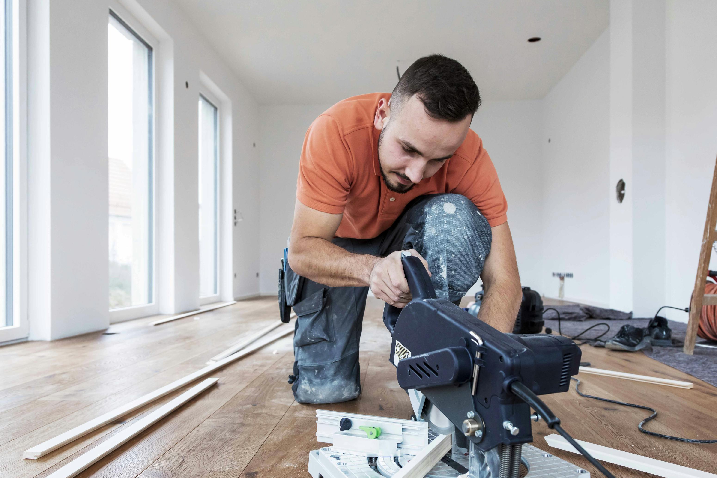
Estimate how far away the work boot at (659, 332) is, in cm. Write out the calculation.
Endpoints: (659, 316), (659, 346)
True span: about 16.7 cm
Span in the image = 346 - 316 = 30 px
Focal length: about 490 px
Depth = focal length * true span / span in the image = 490 * 16.7 / 30 = 272.8 cm
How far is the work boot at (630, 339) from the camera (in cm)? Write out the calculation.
Endpoints: (607, 340), (650, 345)
True span: about 23.5 cm
Span in the image = sqrt((650 - 607)^2 + (345 - 340)^2) = 43 px
Depth = focal length * true span / span in the image = 490 * 23.5 / 43 = 267.8 cm
